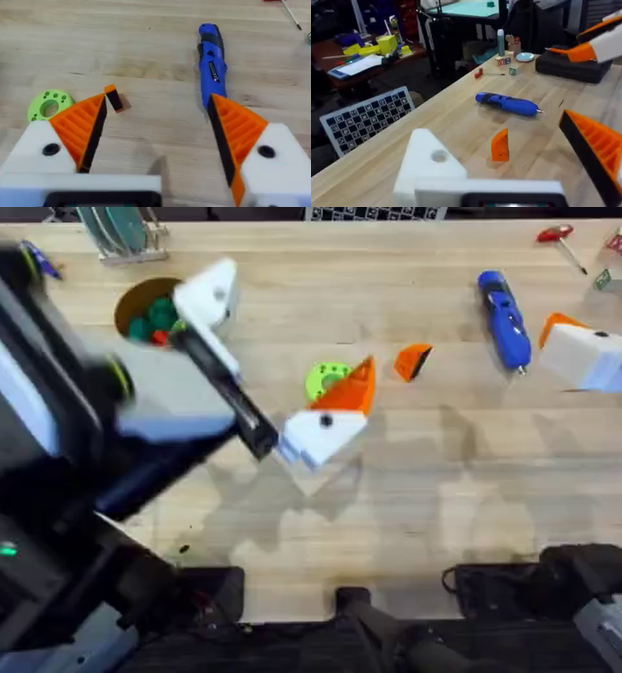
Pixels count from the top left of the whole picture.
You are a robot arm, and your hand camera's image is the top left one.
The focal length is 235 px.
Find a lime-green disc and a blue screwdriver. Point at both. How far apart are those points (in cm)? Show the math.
Lime-green disc: pixel (48, 105), depth ≈ 48.5 cm
Blue screwdriver: pixel (213, 62), depth ≈ 46.4 cm
Gap across the image ≈ 34.6 cm
Depth gap = 48.5 - 46.4 = 2.1 cm
Distance = √(gap across the image² + depth gap²) = √(34.6² + 2.1²) = 34.7 cm
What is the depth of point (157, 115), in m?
0.467
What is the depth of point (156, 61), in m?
0.525
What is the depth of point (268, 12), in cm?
57.0
